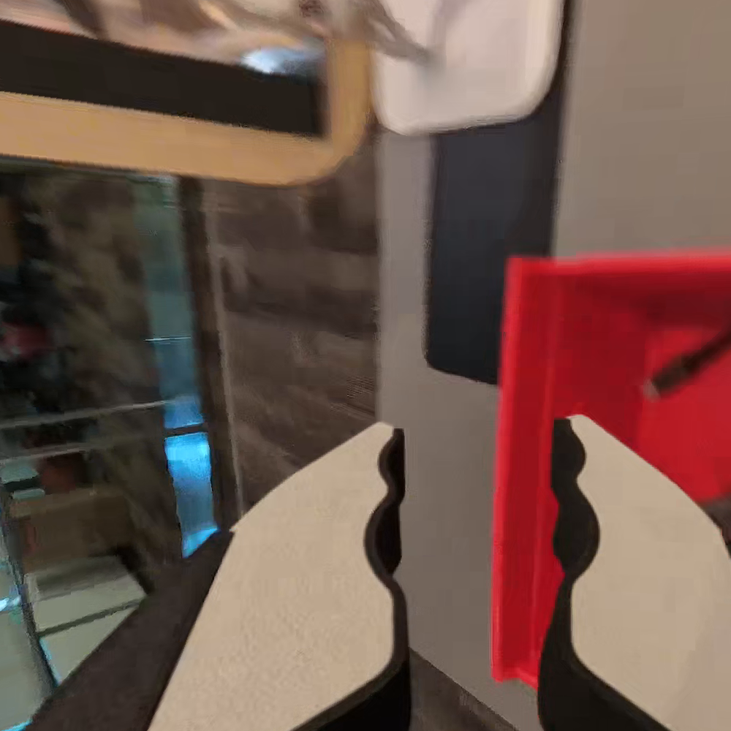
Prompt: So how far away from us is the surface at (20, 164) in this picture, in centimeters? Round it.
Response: 550

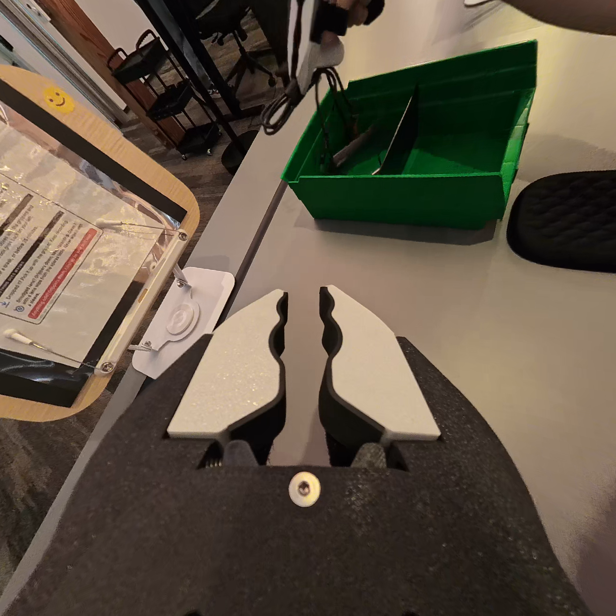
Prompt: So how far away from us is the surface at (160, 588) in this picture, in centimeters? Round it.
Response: 4

